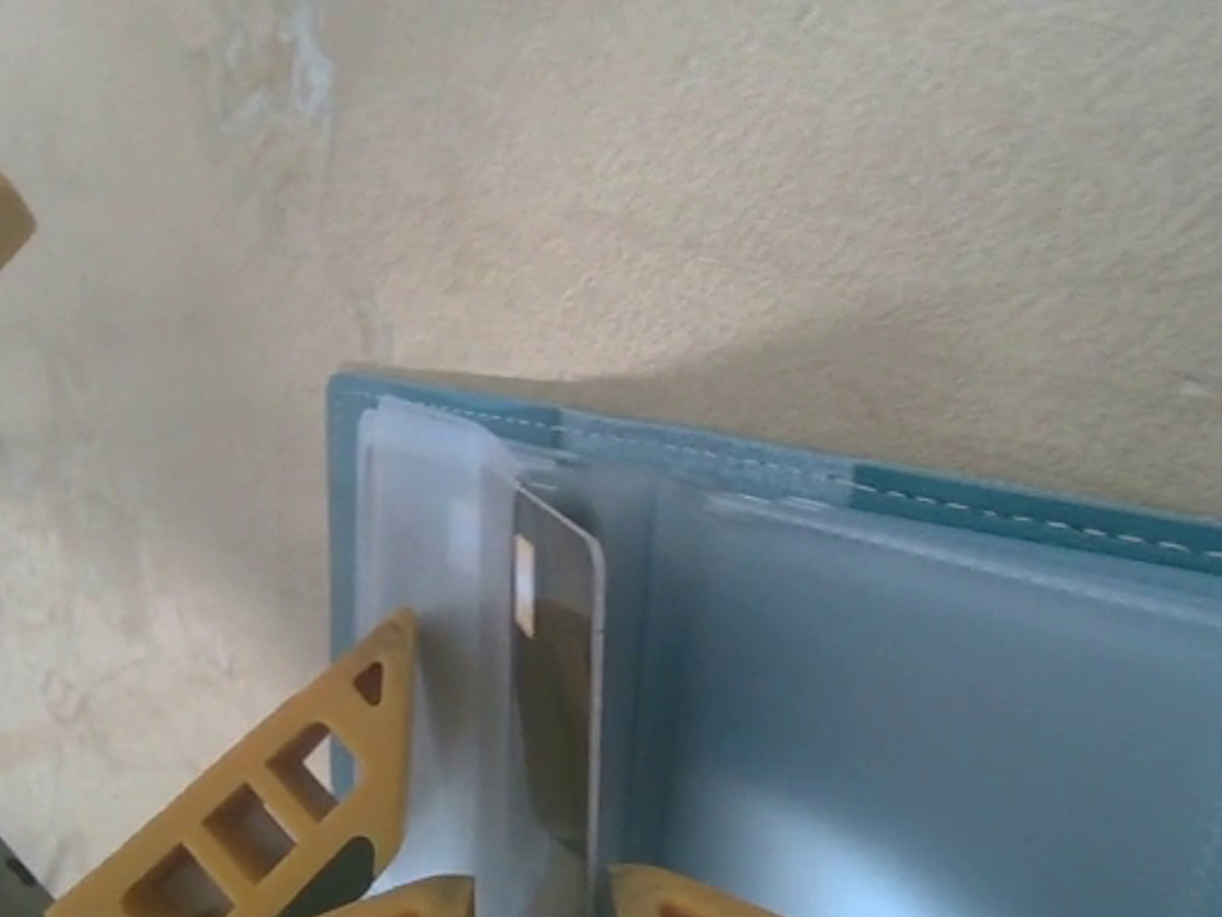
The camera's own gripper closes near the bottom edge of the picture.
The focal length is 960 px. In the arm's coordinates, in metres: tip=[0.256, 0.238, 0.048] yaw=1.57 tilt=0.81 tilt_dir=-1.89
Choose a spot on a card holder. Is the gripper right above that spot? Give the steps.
Card holder: at (930, 722)
Going straight down, the gripper lands at: (727, 807)
Gap right in the image ≈ 0.023 m
Gap up in the image ≈ 0.018 m
Image right, in the arm's axes = (cos(yaw), sin(yaw)) = (cos(1.57), sin(1.57)) = (0.001, 1.000)
Image up, in the arm's axes = (-sin(yaw), cos(yaw)) = (-1.000, 0.001)
Move = gap right * image right + gap up * image up = 0.023 * (0.001, 1.000) + 0.018 * (-1.000, 0.001) = (-0.018, 0.023) m
Goal = tip + move = (0.256, 0.238) + (-0.018, 0.023) = (0.238, 0.261) m
Distance to move = sqrt((-0.018)^2 + 0.023^2) = 0.029 m
Lined up (within 0.02 m)? 0.029 >= 0.02, so no
